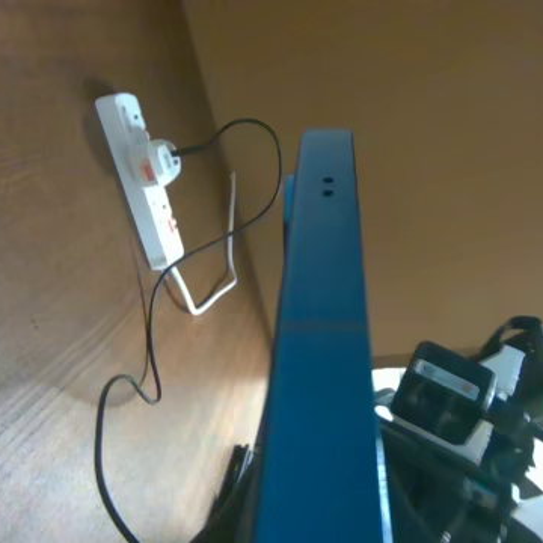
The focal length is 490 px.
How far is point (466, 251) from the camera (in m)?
0.98
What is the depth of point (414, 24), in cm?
82.4
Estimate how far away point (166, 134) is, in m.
0.70
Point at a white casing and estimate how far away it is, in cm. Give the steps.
Position in the image: (116, 106)
Opposite edges: (124, 94), (178, 256)
Apparent span = sqrt((178 - 124)^2 + (256 - 94)^2) = 171 px
True span ≈ 19.8 cm
Distance from the camera = focal length * true span / apparent span = 490 * 19.8 / 171 = 56.7 cm
